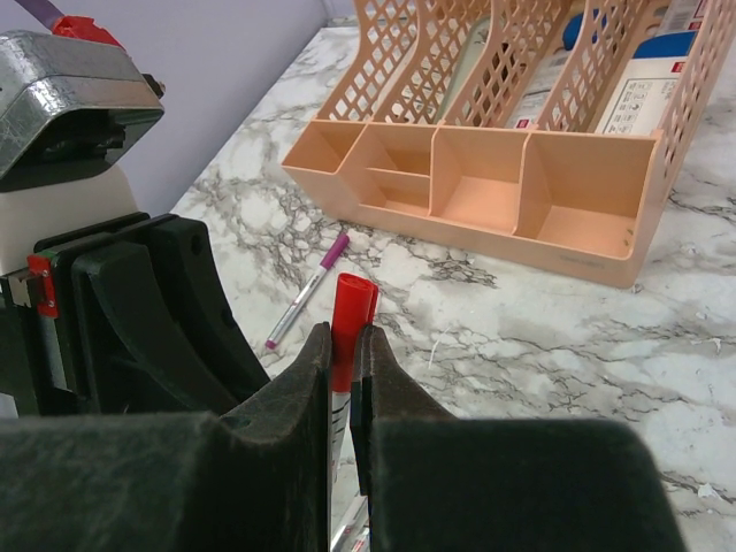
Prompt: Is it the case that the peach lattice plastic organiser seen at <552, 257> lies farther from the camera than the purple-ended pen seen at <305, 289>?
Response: no

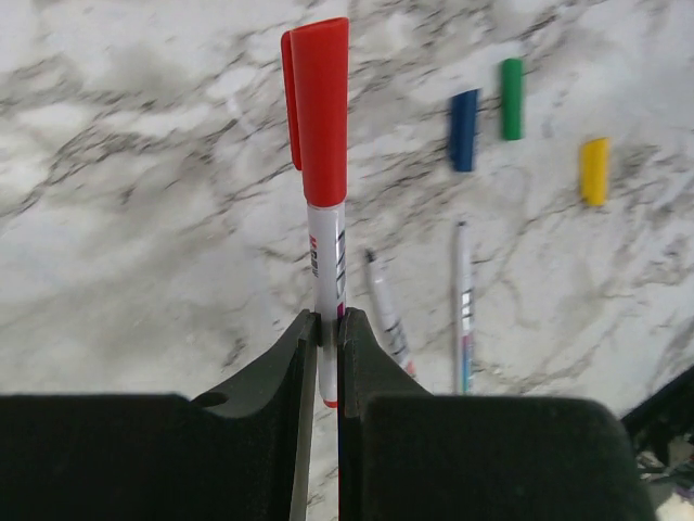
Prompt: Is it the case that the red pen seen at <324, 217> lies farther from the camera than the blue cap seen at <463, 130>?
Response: no

